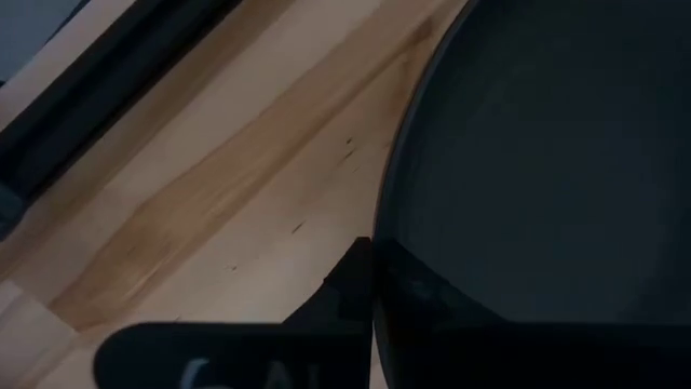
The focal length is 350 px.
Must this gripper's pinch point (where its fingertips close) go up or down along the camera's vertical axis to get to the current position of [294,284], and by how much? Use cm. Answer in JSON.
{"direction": "down", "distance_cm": 2.4}

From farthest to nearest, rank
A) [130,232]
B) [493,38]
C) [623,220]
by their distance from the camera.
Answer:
[130,232] → [623,220] → [493,38]

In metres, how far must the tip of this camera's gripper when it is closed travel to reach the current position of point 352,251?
0.018

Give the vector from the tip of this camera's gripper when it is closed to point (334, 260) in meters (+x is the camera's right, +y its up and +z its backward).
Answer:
(-0.017, -0.012, -0.064)

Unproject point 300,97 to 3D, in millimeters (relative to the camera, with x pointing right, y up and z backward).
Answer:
(-21, 45, -158)

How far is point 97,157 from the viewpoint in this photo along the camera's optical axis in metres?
0.151

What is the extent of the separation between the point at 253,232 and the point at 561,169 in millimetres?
131

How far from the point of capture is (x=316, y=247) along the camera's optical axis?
0.171 metres

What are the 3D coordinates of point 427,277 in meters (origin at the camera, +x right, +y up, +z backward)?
(0.018, -0.018, -0.078)

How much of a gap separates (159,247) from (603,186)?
188mm

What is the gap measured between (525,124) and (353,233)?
0.090 m

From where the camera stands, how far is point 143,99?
0.489 ft

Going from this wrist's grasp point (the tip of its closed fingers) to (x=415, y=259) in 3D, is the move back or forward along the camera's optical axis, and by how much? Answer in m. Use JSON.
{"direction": "back", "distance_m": 0.021}

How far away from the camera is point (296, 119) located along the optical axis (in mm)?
159

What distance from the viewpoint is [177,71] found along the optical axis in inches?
5.85

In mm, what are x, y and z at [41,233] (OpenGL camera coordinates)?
(-136, -16, -153)

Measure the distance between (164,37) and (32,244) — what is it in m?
0.109

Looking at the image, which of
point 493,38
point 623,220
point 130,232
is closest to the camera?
point 493,38

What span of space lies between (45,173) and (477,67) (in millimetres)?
171

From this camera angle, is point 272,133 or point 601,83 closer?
point 601,83

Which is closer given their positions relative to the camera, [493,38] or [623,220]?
[493,38]

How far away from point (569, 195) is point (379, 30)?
0.104 meters

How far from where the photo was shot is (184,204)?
0.522ft

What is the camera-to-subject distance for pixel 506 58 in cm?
11.2

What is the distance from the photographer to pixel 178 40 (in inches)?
5.50

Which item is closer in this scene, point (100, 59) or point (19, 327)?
point (100, 59)

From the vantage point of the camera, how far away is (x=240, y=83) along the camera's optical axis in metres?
0.153
